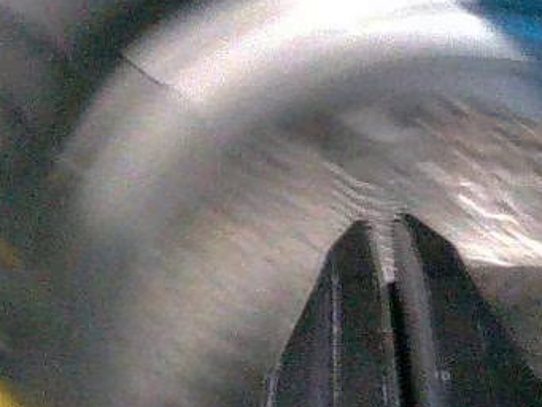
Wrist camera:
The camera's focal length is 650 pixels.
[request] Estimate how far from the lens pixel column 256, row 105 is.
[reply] Approx. 391 mm.
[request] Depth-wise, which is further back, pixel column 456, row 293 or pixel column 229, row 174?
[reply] Pixel column 229, row 174.
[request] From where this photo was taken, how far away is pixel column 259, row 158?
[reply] Approx. 399 mm.
